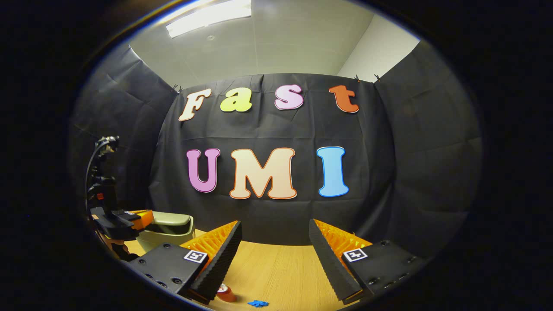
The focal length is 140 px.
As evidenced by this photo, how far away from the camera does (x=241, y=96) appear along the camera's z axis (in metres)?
0.992

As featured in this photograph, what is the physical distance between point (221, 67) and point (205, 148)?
8.123ft

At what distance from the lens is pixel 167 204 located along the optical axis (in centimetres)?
82.8

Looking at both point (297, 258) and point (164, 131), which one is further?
point (164, 131)

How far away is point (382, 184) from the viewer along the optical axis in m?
0.706

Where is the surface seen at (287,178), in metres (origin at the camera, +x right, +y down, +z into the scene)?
(0.062, 0.124, 0.788)

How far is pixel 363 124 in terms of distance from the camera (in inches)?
32.53

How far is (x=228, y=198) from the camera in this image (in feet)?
2.609

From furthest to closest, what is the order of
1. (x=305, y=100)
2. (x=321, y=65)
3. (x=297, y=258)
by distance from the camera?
(x=321, y=65) → (x=305, y=100) → (x=297, y=258)

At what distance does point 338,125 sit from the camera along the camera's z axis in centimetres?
84.5

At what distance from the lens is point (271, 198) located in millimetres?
772

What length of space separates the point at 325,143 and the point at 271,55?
94.95 inches

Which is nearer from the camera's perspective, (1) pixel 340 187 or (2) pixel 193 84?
(1) pixel 340 187

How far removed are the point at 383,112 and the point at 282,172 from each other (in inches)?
39.84

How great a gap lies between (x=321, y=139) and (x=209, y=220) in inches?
37.93

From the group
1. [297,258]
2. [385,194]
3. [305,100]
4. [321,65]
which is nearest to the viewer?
[297,258]

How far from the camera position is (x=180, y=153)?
0.894m

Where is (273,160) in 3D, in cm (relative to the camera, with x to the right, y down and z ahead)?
(-1.5, 0.9, 81.8)

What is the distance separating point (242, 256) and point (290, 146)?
79.9 centimetres

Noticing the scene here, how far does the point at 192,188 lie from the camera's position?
0.832 m

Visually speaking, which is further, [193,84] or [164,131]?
[193,84]

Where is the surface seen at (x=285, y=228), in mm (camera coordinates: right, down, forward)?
(57, 473, 735)

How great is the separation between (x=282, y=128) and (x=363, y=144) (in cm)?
55.4
